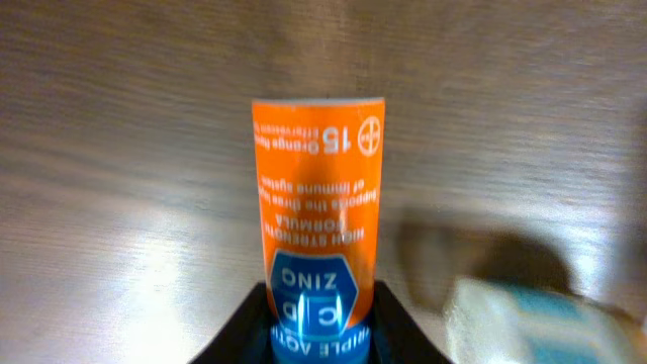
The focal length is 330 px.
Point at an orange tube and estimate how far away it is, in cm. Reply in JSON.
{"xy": [317, 135], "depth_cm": 6.1}
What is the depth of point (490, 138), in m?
0.102
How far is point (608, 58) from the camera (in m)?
0.091
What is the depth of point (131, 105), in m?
0.106
